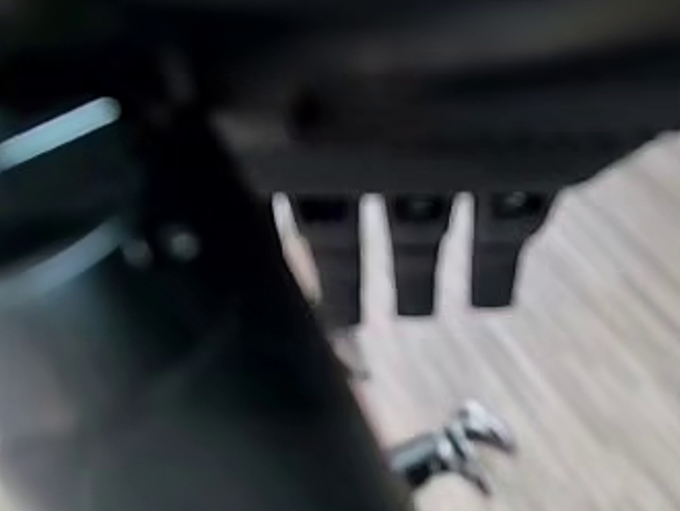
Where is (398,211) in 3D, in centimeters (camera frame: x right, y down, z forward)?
(1.2, -0.8, 12.1)

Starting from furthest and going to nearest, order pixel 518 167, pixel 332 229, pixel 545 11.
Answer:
pixel 332 229 → pixel 518 167 → pixel 545 11

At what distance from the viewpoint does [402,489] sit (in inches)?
3.67

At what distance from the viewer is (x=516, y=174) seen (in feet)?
0.267

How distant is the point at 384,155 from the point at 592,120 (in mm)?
24

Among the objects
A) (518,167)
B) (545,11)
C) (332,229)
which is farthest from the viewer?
(332,229)

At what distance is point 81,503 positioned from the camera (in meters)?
0.071

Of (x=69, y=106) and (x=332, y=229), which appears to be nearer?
(x=69, y=106)

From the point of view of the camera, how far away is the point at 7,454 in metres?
0.068

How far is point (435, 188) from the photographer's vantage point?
0.285 ft

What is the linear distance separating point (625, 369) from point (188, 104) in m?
1.530

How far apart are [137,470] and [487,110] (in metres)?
0.057

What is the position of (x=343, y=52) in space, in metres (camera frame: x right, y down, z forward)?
(0.001, -0.019, 0.061)

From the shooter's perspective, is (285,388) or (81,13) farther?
(285,388)

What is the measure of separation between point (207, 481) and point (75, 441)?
0.052 feet

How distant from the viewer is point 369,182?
0.083 m

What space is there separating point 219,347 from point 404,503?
0.041 meters

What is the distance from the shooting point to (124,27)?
60 mm

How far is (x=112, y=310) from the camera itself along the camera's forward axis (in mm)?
65

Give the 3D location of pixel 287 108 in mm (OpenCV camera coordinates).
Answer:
(-5, -15, 67)

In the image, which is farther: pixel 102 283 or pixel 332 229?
pixel 332 229

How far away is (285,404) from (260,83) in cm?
4.0

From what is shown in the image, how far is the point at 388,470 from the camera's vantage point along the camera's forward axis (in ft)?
0.303
